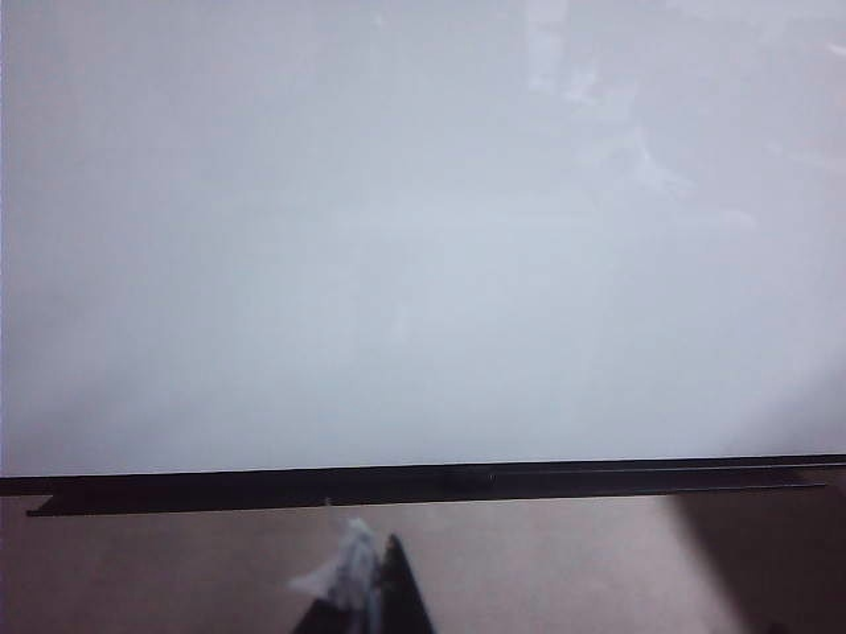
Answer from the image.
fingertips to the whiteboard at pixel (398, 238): 311 mm
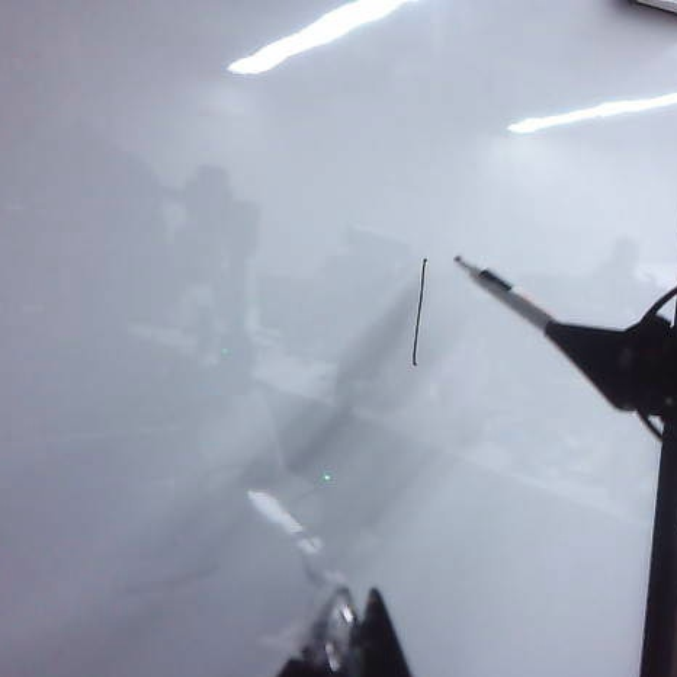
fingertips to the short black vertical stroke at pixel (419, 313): 429 mm
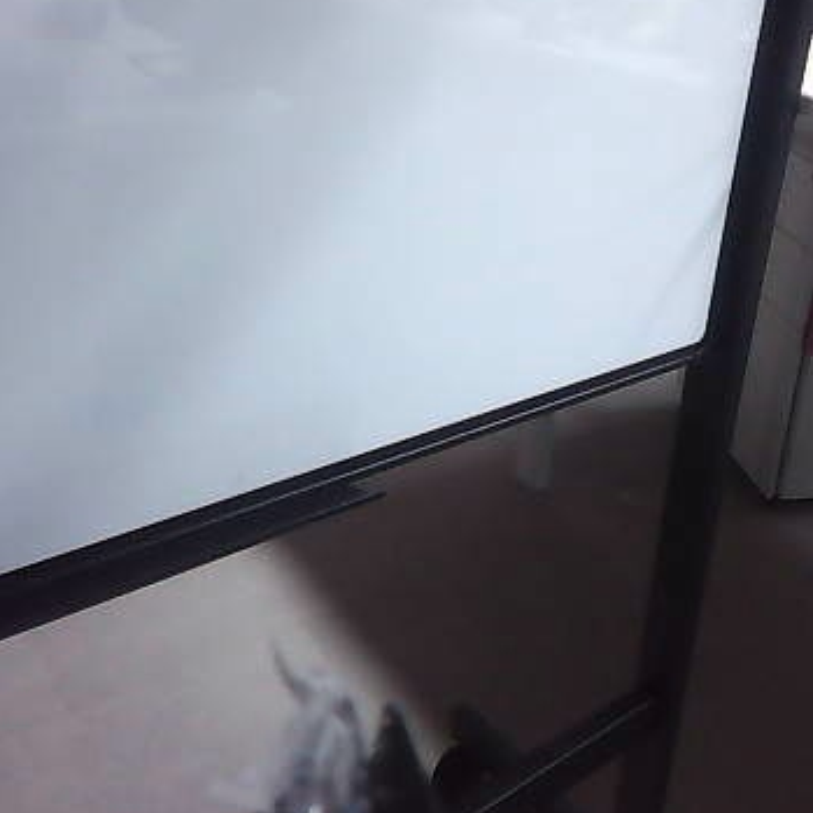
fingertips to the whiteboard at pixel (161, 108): 386 mm
